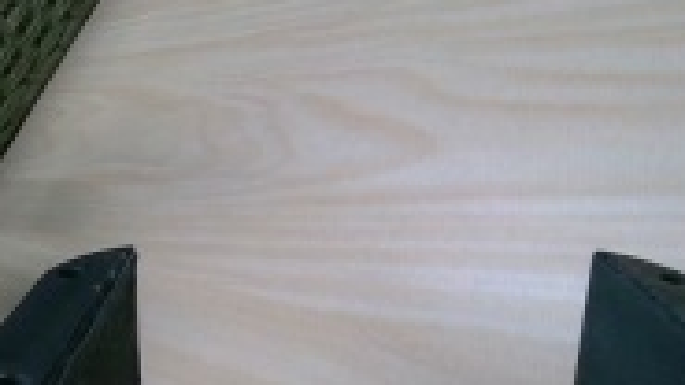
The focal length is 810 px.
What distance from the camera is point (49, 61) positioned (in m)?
0.439

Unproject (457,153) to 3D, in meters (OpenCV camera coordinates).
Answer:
(0.029, -0.010, 0.211)

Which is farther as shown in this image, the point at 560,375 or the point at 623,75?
the point at 623,75

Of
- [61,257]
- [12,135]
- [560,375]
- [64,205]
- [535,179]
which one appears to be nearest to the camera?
[560,375]

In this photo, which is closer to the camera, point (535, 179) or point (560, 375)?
point (560, 375)

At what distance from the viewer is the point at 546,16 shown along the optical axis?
218 millimetres

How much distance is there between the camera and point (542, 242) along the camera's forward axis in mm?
179

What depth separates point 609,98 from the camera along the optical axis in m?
0.190

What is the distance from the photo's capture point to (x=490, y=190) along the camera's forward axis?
19.7cm

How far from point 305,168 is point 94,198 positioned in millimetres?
123

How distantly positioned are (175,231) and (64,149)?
13.0cm

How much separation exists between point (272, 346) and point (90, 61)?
255 millimetres

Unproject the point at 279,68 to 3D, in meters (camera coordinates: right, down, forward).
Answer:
(-0.023, -0.044, 0.291)

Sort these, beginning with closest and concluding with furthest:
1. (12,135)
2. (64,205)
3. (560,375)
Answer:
(560,375)
(64,205)
(12,135)

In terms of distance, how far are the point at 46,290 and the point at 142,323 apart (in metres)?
0.177

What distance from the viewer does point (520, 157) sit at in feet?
0.645

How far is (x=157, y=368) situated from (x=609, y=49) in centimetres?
15.4

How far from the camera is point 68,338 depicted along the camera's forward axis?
77 mm

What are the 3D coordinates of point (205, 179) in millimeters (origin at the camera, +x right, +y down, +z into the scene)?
(-49, -4, 282)

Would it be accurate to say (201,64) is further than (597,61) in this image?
Yes

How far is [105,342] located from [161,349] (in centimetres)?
16.7

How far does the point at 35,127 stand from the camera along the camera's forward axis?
16.40 inches

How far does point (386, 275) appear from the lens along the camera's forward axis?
0.666ft
